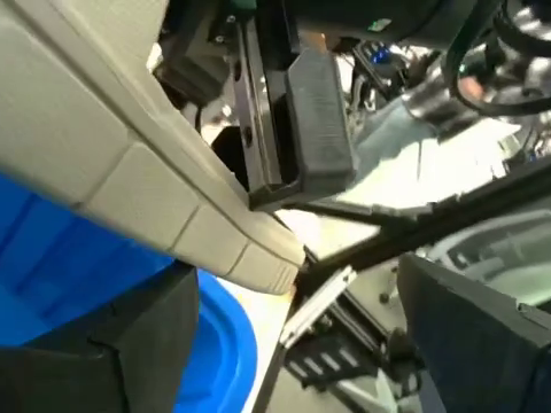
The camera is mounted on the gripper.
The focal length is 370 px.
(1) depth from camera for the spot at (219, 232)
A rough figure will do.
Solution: 4in.
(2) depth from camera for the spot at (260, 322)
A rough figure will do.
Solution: 22in.
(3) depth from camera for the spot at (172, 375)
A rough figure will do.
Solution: 3in.
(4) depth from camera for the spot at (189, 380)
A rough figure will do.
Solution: 10in.
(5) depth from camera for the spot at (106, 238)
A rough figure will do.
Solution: 9in.
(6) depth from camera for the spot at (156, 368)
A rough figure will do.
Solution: 3in.
